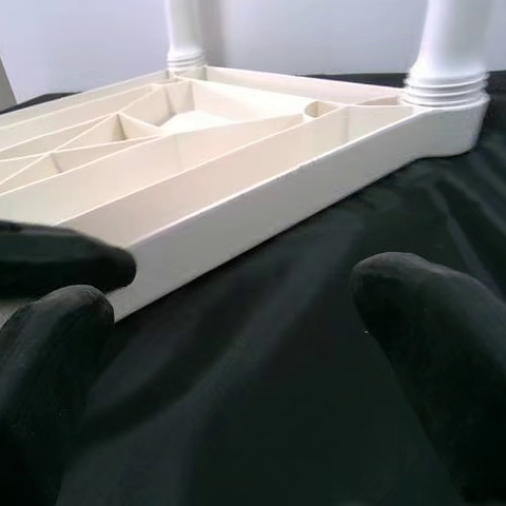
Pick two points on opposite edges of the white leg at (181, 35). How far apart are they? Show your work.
Actual span ~ 4.0 cm
Opposite edges: (168, 36), (199, 34)
Span in the image = sqrt((199 - 168)**2 + (36 - 34)**2) = 31 px
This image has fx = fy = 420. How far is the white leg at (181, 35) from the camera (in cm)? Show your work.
Distance = focal length * actual span / span in the image = 420 * 4.0 / 31 = 54.2 cm
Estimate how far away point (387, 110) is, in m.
0.320
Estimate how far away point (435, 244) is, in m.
0.242
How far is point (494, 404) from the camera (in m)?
0.061
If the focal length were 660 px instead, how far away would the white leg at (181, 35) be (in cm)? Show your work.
Distance = focal length * actual span / span in the image = 660 * 4.0 / 31 = 85.2 cm
